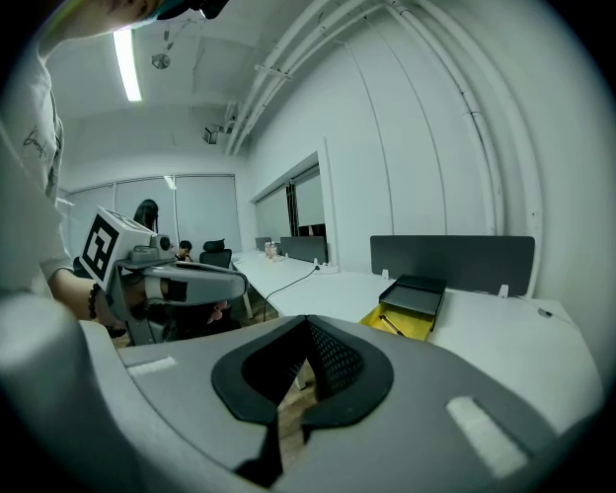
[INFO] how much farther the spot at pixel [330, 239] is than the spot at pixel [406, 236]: 57 cm.
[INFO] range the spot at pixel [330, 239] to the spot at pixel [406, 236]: 64 cm.
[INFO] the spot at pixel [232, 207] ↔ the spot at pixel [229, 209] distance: 7 cm.
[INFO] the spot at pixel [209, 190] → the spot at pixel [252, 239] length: 131 cm.
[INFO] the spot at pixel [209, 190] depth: 246 cm.
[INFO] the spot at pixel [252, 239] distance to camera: 300 cm.
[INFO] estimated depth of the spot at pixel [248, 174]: 287 cm.
